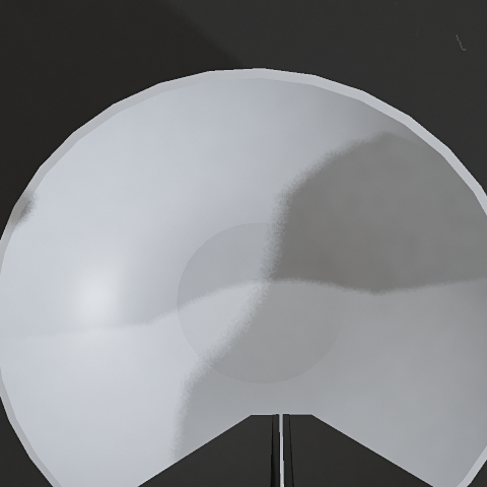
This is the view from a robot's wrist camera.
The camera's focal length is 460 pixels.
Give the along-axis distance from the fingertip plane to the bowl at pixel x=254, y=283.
0.100 metres

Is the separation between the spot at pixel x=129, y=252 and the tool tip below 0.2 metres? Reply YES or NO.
YES

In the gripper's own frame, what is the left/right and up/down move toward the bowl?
Left 0.011 metres and up 0.005 metres

